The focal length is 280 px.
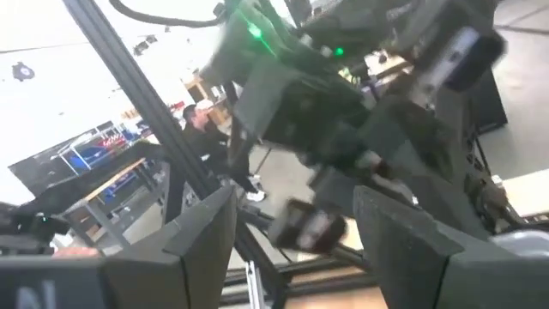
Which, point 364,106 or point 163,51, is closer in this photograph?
point 364,106

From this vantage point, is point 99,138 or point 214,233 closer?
point 214,233

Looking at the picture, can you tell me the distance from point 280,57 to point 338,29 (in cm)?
3.9

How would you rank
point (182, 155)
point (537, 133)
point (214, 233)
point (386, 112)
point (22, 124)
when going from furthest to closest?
point (22, 124), point (537, 133), point (182, 155), point (386, 112), point (214, 233)

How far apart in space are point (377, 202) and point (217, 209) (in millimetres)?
49

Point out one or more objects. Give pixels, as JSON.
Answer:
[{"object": "person", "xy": [206, 129]}]

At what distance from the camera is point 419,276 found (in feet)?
0.219

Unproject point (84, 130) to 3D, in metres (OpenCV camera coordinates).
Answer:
(-2.392, -0.292, 3.473)

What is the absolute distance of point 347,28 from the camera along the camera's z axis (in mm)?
164

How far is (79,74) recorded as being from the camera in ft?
11.189

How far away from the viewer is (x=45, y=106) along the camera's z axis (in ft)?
10.736

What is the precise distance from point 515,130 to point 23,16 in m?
4.782

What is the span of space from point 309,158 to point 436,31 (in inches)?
3.98

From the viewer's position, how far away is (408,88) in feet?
0.557

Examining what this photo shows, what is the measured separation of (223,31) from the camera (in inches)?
6.71

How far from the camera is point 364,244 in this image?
0.328 feet

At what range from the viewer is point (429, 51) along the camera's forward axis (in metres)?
0.159

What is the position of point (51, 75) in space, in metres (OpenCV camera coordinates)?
(-2.653, -0.928, 3.282)
